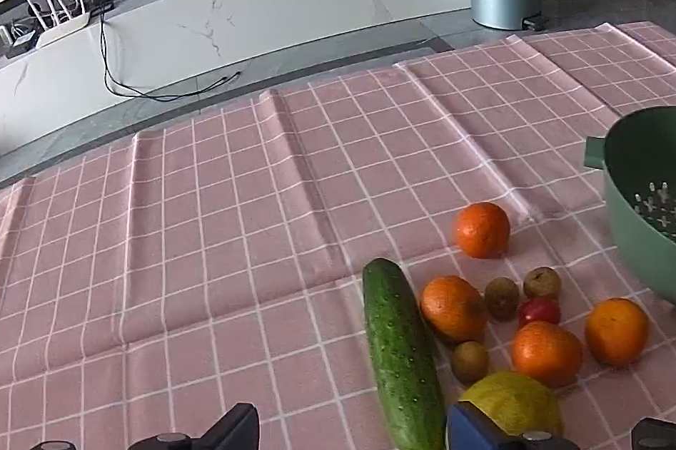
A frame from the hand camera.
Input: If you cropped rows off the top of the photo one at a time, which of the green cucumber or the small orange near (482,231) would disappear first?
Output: the small orange
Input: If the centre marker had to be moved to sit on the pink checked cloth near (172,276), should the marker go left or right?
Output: left
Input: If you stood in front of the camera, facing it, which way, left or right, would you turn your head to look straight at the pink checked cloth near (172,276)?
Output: right
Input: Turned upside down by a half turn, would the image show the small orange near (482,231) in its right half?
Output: no
